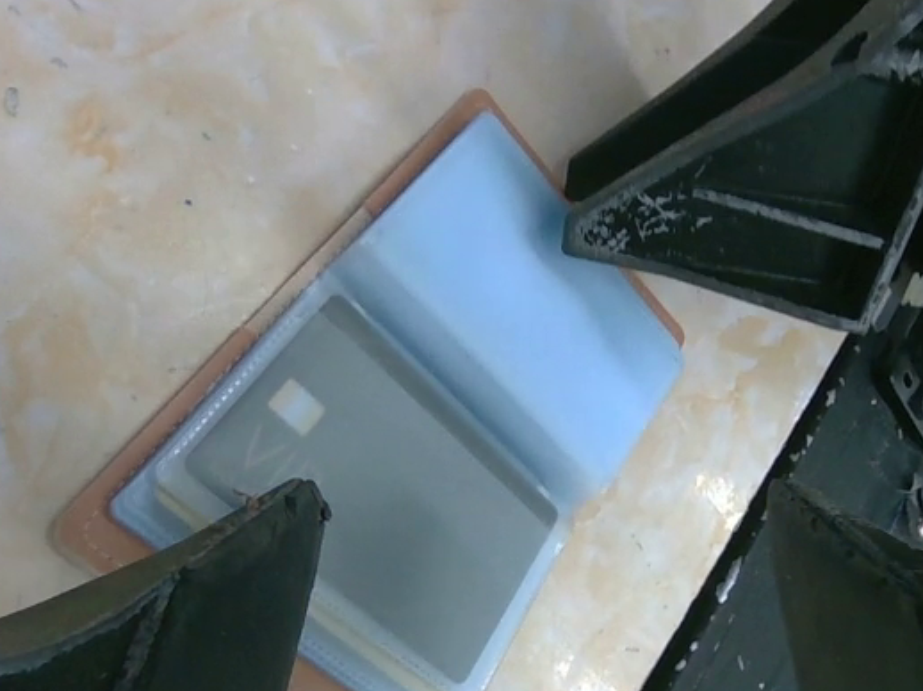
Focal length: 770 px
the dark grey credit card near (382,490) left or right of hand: left
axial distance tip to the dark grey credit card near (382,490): 1.9 centimetres
